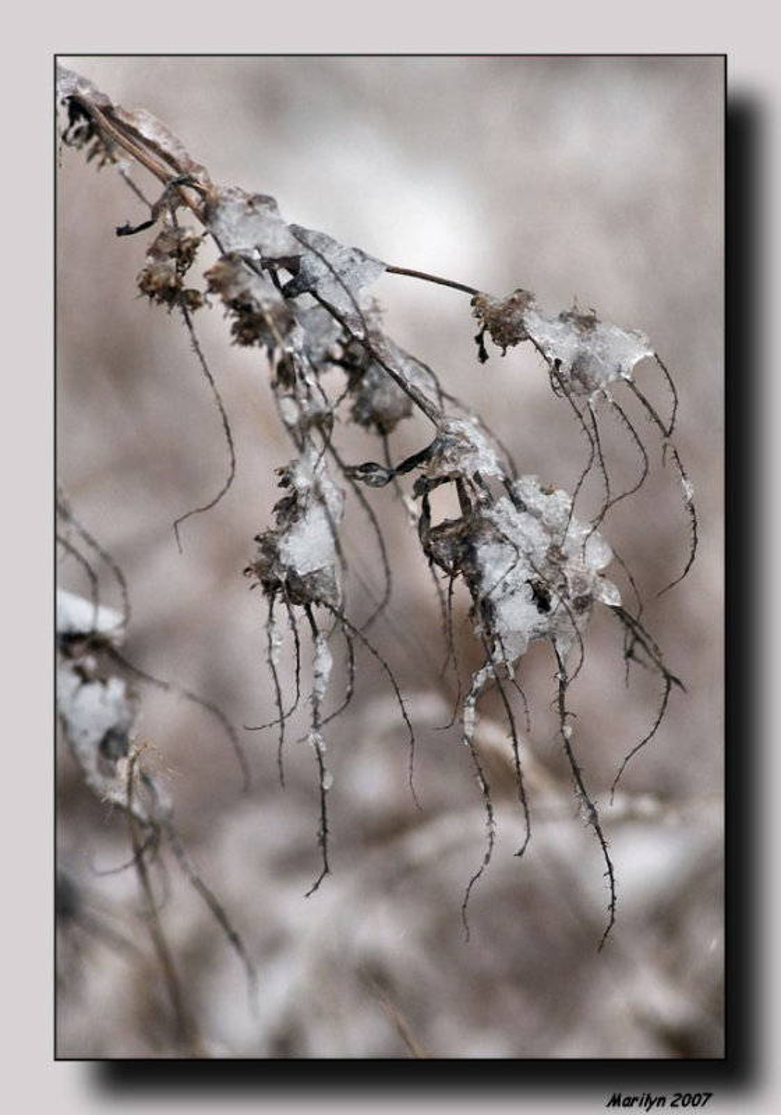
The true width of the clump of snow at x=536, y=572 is 0.02 m.
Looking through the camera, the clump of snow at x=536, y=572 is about 0.22 m away.
